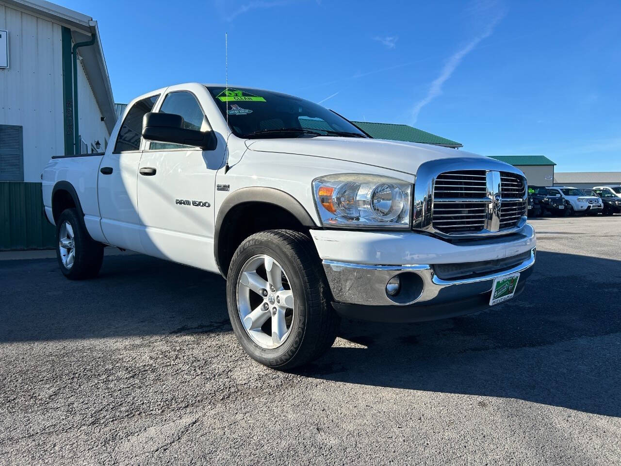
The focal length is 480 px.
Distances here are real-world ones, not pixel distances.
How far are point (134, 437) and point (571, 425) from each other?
205 cm

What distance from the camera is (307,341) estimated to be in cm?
263

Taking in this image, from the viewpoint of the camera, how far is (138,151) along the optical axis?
172 inches

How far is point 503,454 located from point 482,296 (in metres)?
0.92

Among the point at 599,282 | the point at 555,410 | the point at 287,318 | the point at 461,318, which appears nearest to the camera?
the point at 555,410

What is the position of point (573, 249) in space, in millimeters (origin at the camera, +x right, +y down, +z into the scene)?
(4664, 288, 8438)

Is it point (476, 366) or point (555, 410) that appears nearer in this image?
point (555, 410)

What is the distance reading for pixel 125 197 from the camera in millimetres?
4445

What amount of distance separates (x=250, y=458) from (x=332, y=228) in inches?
46.9

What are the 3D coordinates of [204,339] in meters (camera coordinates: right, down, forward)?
(-0.78, 0.78, 3.52)

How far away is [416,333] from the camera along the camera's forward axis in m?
3.64

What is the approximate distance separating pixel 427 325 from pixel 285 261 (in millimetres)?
1696

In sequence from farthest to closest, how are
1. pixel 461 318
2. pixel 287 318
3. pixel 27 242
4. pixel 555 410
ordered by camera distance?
pixel 27 242 > pixel 461 318 > pixel 287 318 > pixel 555 410

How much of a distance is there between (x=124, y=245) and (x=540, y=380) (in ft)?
12.2

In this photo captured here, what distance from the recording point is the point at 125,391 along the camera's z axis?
2635 mm

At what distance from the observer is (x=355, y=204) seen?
8.33 ft

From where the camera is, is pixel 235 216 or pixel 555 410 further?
pixel 235 216

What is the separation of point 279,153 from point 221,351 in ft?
4.59

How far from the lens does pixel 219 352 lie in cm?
324

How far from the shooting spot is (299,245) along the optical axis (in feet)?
8.77

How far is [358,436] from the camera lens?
85.7 inches

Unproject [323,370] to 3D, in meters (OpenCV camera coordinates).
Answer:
(0.08, 0.84, 2.92)
